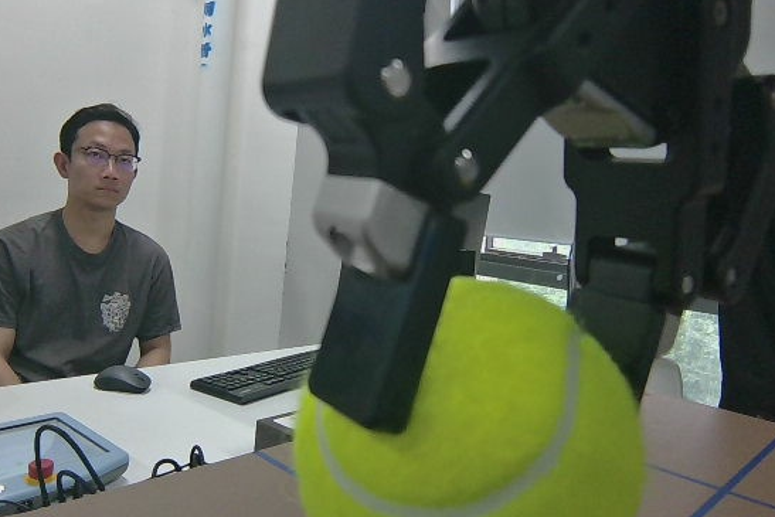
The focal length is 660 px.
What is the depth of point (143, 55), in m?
2.427
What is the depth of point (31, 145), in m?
2.207
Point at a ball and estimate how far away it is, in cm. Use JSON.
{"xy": [512, 478], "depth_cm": 11.6}
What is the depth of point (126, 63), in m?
2.386
